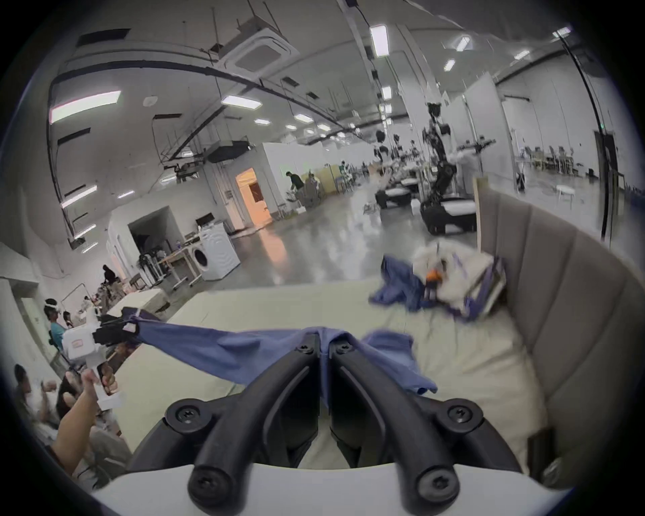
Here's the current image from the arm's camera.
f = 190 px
the point at (337, 307) depth (from camera) - 2.5ft
depth reading for the point at (288, 255) - 9.8ft
distance the point at (428, 337) to the point at (288, 255) - 8.8ft
